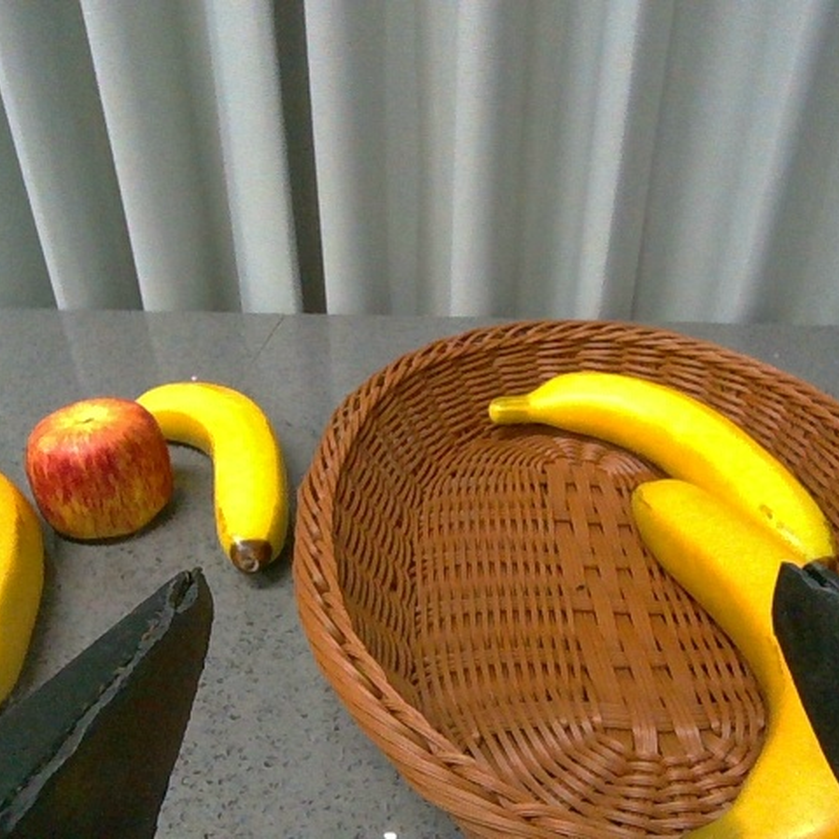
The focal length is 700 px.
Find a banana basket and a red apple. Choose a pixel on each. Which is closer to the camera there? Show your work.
Banana basket: at (493, 624), depth ≈ 29.0 cm
Red apple: at (97, 455), depth ≈ 33.6 cm
Comparison: 29.0 < 33.6
Closer to the camera: banana basket
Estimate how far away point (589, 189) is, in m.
0.595
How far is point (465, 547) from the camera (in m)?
0.331
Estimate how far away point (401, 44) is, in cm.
55.6
